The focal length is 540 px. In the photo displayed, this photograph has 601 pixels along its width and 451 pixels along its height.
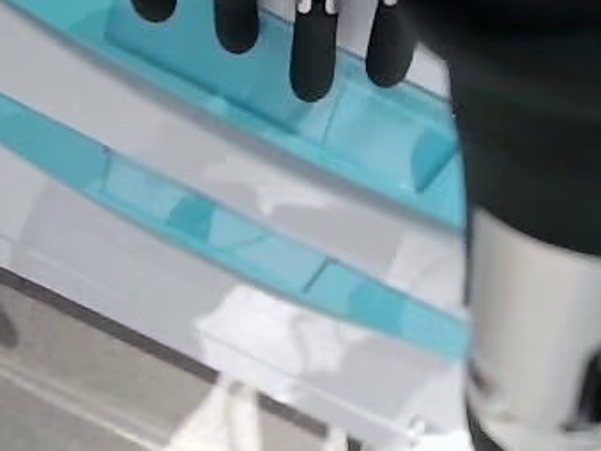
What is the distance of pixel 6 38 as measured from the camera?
19.1 cm

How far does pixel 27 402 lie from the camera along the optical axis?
0.50m

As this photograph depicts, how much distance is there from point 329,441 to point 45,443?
0.28 m

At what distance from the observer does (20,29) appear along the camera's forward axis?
18.5 centimetres

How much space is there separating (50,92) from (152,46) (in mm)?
63

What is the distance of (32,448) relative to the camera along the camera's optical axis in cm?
48.4

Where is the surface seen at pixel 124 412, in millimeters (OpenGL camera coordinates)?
(-169, -179, -519)

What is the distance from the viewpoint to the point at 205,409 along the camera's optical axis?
21.49 inches

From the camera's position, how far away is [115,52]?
0.18 meters

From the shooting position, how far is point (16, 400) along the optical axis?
1.627 feet

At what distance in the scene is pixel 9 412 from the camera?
491mm

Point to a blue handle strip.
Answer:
[250, 98]

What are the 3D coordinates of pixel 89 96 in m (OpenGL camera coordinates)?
(-0.080, 0.049, -0.200)
